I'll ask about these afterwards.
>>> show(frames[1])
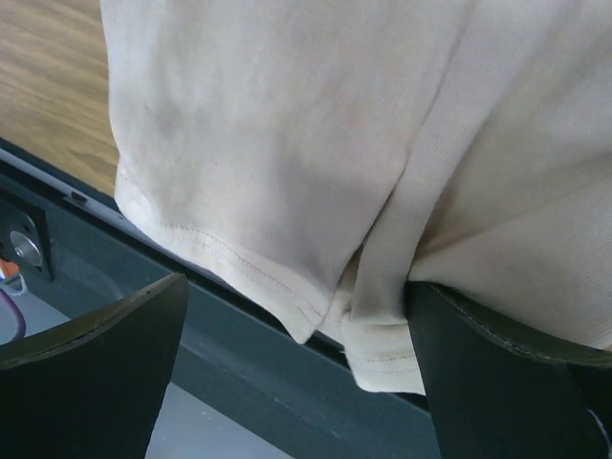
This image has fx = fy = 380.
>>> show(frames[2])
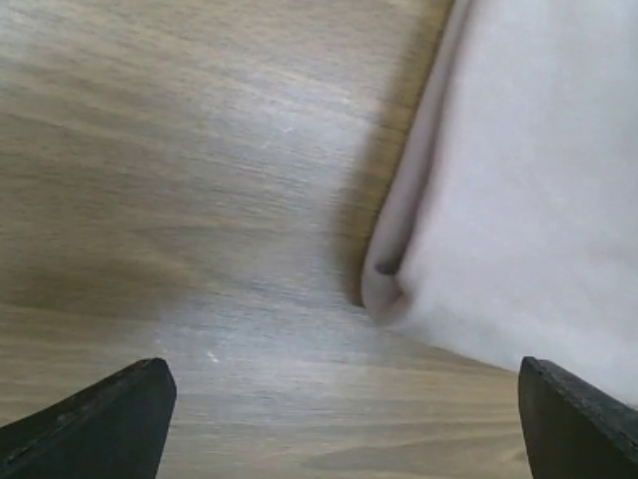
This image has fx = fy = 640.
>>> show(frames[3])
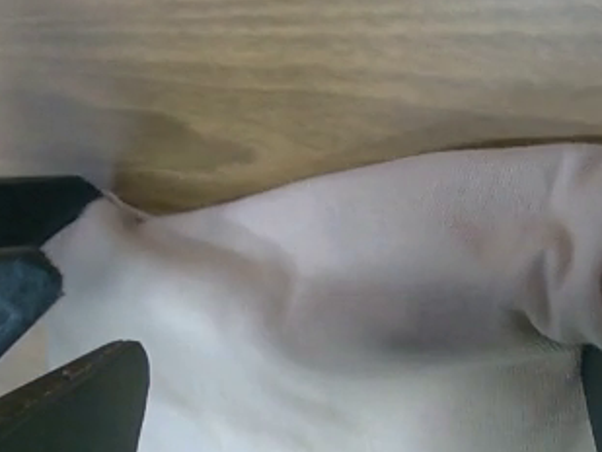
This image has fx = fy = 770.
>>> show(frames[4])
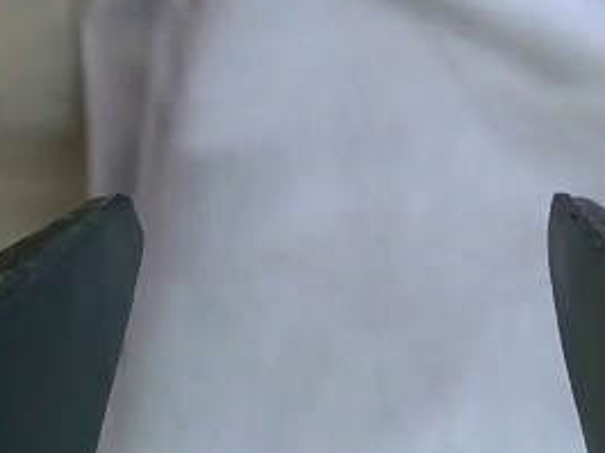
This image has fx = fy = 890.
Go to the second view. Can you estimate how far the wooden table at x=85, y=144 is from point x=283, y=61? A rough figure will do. ~6 cm.
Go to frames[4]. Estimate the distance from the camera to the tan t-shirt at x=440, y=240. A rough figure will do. ~26 cm.
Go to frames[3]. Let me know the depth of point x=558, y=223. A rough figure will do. ~13 cm.
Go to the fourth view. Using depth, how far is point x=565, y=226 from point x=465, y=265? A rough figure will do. ~13 cm.
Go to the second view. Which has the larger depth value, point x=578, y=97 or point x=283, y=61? Point x=578, y=97.
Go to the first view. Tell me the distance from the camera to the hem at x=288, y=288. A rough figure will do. ~16 cm.
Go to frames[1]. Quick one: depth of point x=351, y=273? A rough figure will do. ~15 cm.
